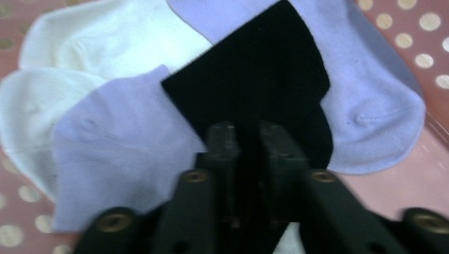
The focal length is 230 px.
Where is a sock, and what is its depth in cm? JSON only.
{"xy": [126, 143], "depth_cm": 12.0}
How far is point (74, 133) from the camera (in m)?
0.114
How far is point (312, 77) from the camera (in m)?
0.114
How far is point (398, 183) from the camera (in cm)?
13.0
